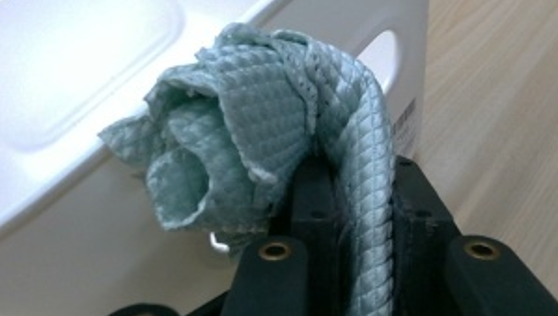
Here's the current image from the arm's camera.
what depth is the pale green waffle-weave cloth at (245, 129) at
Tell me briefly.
Around 8.2 cm.
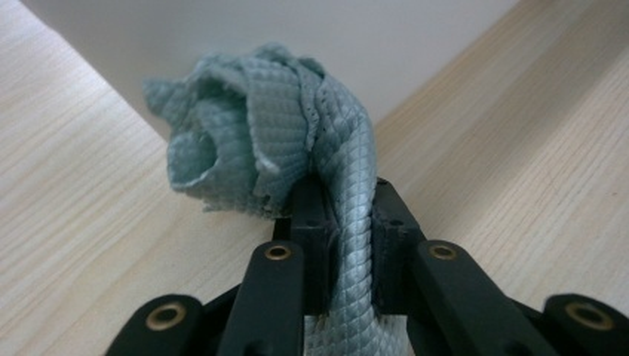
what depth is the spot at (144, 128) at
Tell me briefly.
Around 18.2 cm.
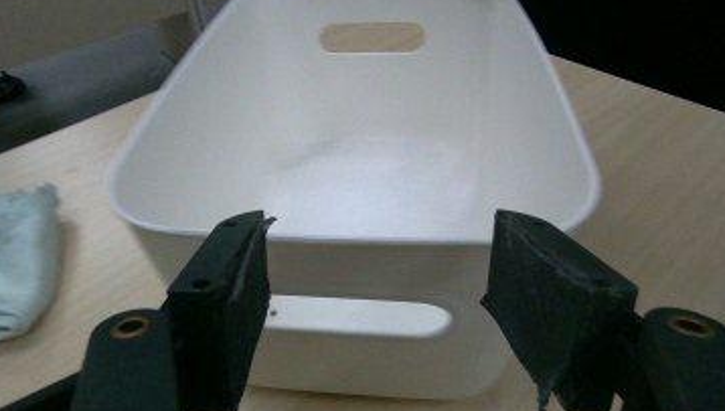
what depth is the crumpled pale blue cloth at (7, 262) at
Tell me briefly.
Around 30.3 cm.
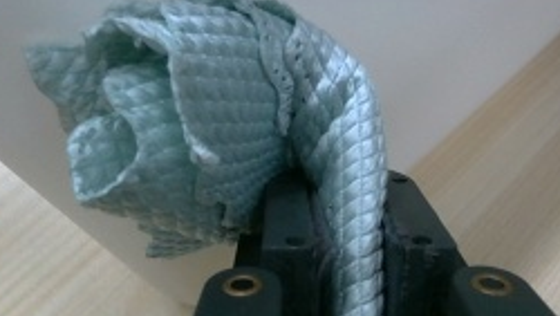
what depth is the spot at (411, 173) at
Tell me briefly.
Around 19.7 cm.
